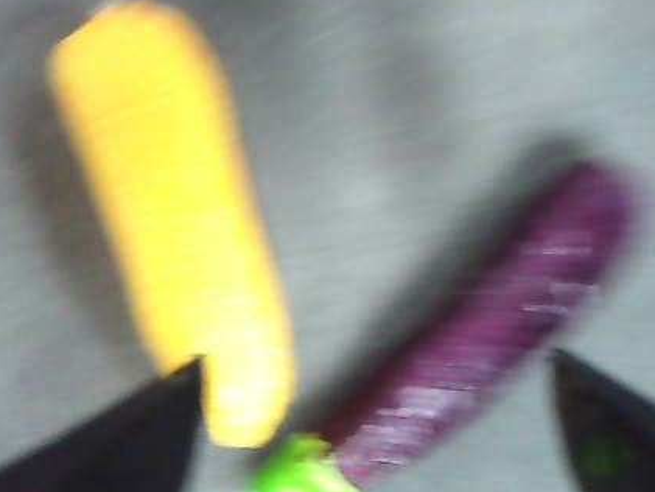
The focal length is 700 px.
Point to the slim purple eggplant.
Answer:
(486, 327)
